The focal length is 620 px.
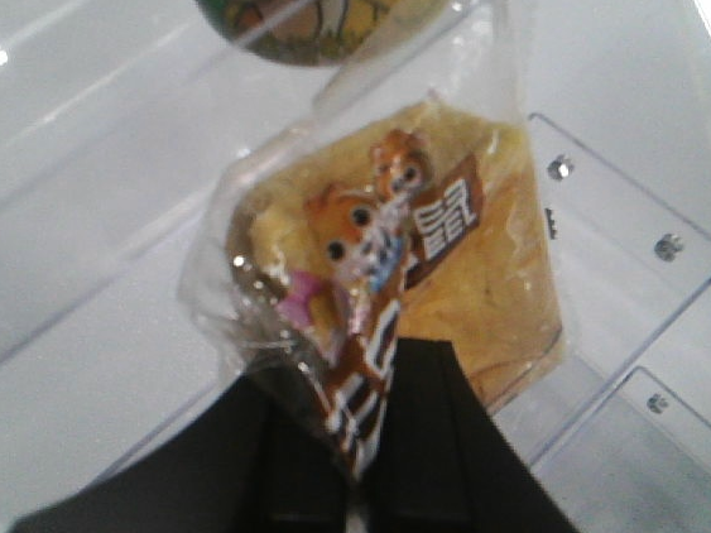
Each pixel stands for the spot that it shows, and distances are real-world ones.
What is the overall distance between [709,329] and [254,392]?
0.946 feet

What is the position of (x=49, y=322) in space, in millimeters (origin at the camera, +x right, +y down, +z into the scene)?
(-166, 30, 341)

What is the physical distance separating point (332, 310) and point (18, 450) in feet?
0.95

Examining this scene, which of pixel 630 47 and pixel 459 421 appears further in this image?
pixel 630 47

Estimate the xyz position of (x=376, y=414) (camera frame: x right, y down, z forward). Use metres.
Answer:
(0.003, 0.021, 0.090)

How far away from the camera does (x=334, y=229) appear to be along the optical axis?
91 millimetres

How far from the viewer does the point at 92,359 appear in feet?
1.08

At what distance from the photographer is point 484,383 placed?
6.26 inches

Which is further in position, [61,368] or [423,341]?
[61,368]

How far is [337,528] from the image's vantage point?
77 mm

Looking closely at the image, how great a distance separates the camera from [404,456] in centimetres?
8.3

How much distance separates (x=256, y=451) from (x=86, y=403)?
0.27 meters

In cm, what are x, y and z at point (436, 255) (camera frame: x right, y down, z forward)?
(1.6, -0.2, 12.5)

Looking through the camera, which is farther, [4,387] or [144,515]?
[4,387]

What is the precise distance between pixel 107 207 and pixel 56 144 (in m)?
0.07

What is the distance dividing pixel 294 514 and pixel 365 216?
0.04 metres

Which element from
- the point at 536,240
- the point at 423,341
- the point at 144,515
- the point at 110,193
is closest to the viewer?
the point at 144,515

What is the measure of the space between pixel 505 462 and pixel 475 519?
0.01m

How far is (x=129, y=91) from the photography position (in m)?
0.42

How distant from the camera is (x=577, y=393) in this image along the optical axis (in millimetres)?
301

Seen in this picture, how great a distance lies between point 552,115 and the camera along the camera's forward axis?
38.2 cm

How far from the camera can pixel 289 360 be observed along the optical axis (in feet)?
0.29

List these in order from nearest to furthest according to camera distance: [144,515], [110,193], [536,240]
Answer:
[144,515] < [536,240] < [110,193]
